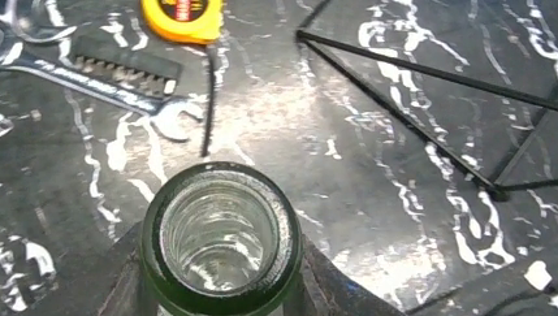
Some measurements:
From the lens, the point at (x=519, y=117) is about 18.5 in away.
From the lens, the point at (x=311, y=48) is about 17.3 in away.
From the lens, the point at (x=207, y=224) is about 5.0 in away.
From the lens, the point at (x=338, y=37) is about 17.6 in away.
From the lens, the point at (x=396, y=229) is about 17.1 in away.
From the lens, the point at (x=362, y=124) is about 17.4 in away.
